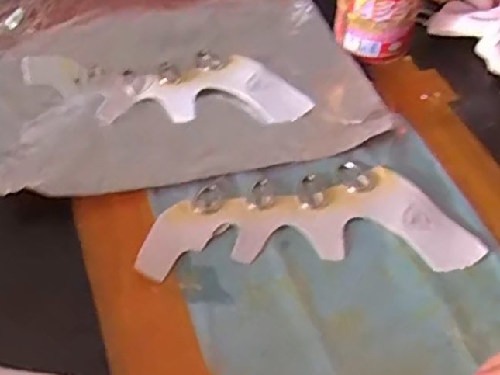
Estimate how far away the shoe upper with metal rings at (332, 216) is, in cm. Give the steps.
Edge pixels: (135, 263), (489, 249)
True size ~ 23.7 cm
Size in the image = sqrt((489 - 135)**2 + (263 - 249)**2) = 354 px
Focal length ~ 620 px
Depth = focal length * true size / size in the image = 620 * 23.7 / 354 = 41.5 cm
